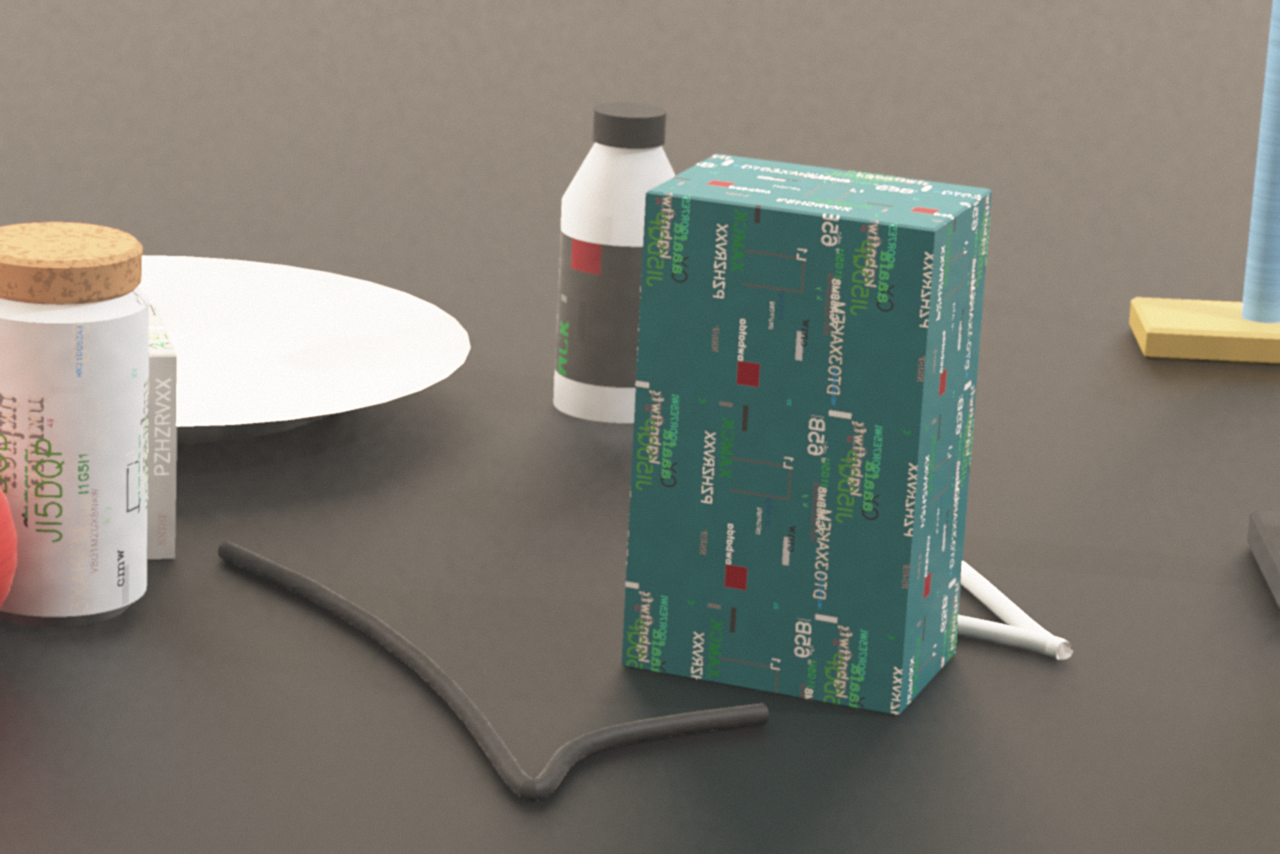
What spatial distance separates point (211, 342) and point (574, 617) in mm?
359

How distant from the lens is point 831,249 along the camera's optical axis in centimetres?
113.6

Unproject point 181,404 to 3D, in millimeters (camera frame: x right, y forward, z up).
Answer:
(-186, 1457, 9)

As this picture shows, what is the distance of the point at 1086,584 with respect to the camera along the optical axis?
1.308m

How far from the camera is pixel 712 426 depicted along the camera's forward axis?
116.7 cm

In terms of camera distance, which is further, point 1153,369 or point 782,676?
point 1153,369

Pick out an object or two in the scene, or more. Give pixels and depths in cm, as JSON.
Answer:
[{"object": "jar", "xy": [74, 420], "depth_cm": 118.5}, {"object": "box", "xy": [803, 429], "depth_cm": 115.5}]

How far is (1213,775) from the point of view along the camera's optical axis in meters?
1.134

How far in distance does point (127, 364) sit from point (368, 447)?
0.243 meters

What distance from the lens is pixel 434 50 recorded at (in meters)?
2.242

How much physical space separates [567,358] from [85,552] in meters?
0.327

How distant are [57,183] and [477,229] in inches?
8.88

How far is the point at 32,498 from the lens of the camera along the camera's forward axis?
119.1cm

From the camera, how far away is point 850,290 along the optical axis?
113.8 cm

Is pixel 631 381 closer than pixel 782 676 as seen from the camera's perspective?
No

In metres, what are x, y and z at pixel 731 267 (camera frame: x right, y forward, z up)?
(0.029, 1.150, 0.051)

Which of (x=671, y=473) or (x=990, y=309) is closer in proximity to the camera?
(x=671, y=473)

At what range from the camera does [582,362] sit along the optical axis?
1474 mm
